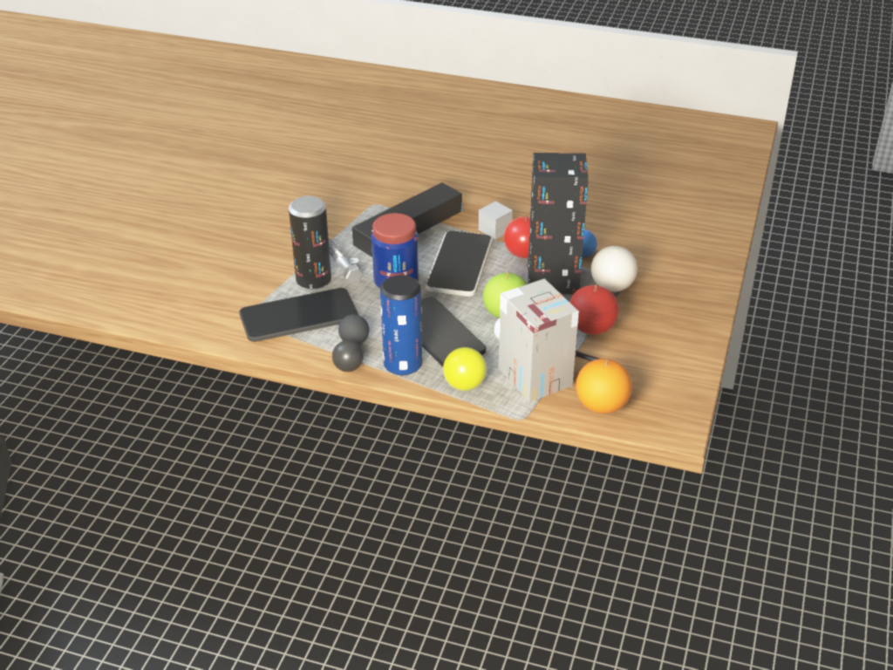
From the viewpoint of this photo, the box @ (557, 219) is 1.69 metres away.
Measured from the camera, the can @ (401, 324) is 1.57 metres away.
Comparing the ball @ (347, 356) and the cube @ (494, 219), the smaller distance from the camera belongs to the ball.
The direct distance between the box @ (557, 219) and the cube @ (494, 219) works out to 0.19 metres.
